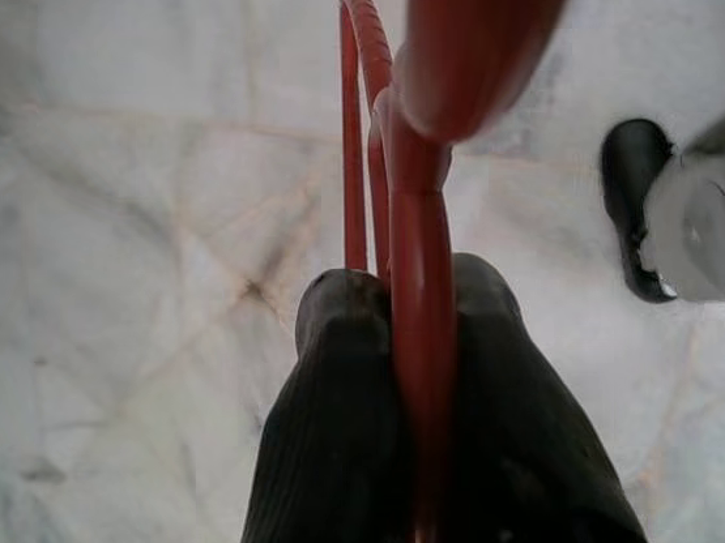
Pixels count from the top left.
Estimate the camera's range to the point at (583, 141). 22.8 inches
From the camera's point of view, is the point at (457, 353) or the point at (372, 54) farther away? The point at (372, 54)
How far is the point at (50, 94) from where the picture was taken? 33.2 inches
